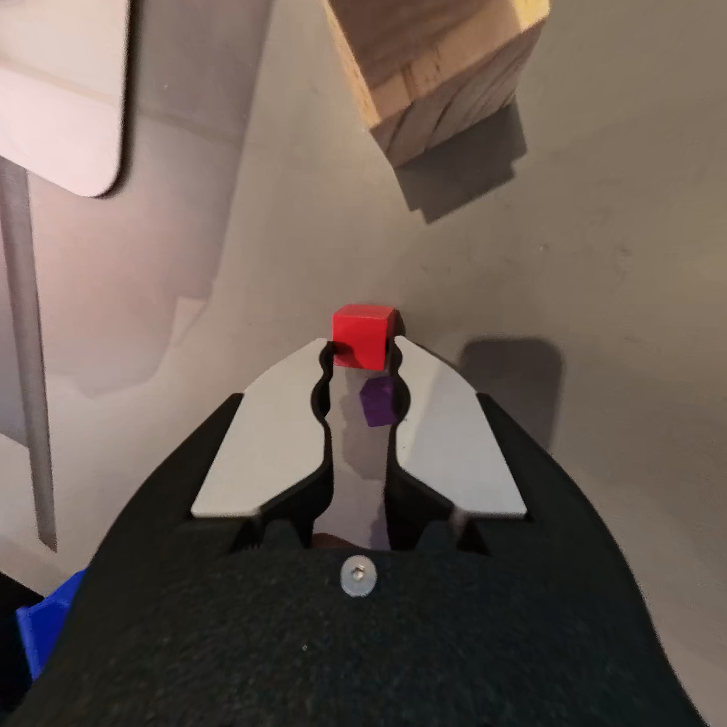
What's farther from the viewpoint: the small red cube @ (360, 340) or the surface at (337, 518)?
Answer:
the surface at (337, 518)
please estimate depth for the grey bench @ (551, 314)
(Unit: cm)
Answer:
14 cm
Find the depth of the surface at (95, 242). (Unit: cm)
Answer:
19 cm
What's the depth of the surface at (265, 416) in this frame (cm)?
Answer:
8 cm
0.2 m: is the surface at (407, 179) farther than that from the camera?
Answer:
no
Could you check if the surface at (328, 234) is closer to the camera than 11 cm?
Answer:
no
